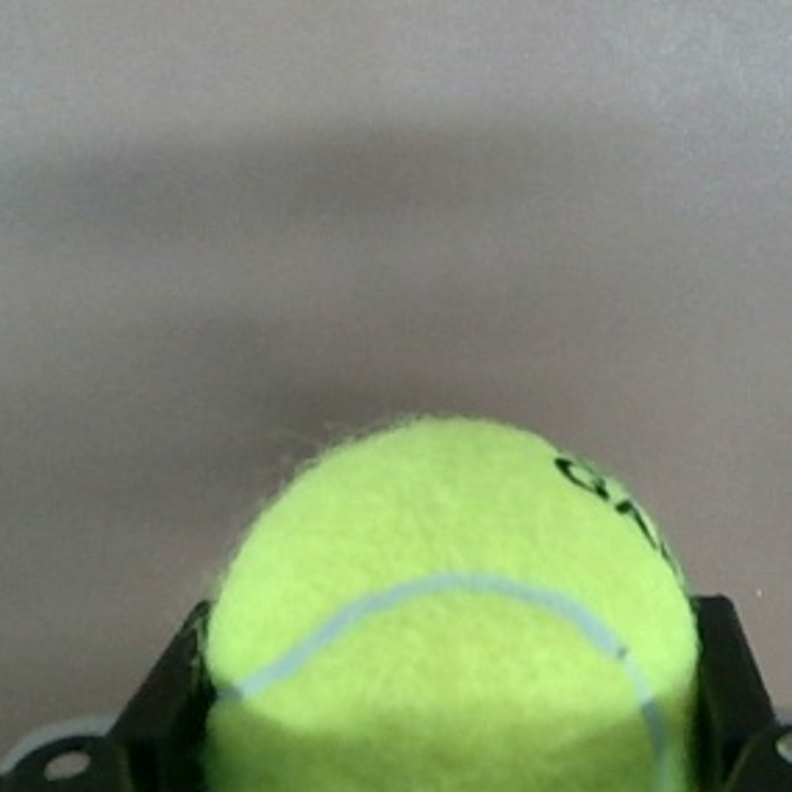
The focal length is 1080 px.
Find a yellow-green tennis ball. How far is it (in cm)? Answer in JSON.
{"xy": [451, 629], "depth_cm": 11.5}
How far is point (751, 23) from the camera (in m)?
0.33
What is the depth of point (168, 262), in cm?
34.6
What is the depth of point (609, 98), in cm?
33.1
